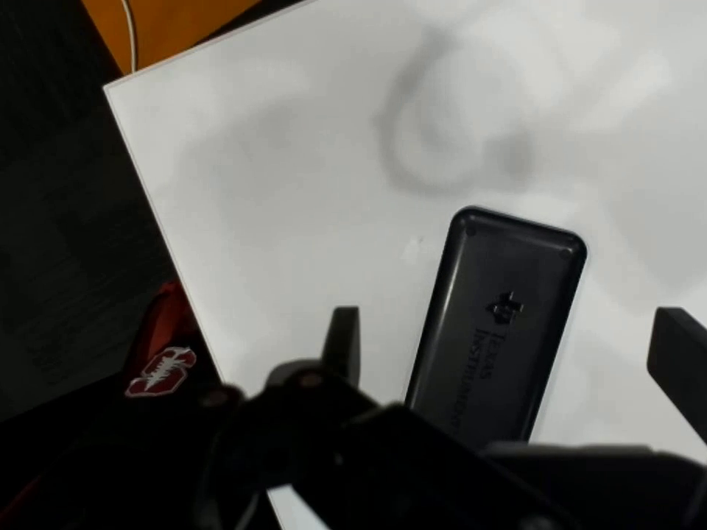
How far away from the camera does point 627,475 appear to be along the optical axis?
85mm

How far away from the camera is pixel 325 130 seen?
34.3 centimetres

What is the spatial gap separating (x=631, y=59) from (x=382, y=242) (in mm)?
180

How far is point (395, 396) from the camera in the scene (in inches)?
14.72

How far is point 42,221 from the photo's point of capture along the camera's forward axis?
4.285ft

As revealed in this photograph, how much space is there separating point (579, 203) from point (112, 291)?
1.22 m

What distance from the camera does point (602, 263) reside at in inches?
12.56

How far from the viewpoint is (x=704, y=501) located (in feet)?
0.23

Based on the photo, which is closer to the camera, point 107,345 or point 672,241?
point 672,241

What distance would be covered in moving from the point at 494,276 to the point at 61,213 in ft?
4.02

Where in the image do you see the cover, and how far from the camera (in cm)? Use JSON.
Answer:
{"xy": [496, 323], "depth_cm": 33.4}

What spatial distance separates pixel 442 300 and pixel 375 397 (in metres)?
0.09

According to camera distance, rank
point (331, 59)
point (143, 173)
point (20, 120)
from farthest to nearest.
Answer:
point (20, 120) → point (143, 173) → point (331, 59)

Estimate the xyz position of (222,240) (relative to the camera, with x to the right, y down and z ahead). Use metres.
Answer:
(-0.088, -0.017, 0.378)

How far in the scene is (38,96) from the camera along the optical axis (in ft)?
4.06

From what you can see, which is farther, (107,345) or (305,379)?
(107,345)

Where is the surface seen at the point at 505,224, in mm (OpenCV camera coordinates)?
(93, -25, 323)

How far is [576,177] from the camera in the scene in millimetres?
312
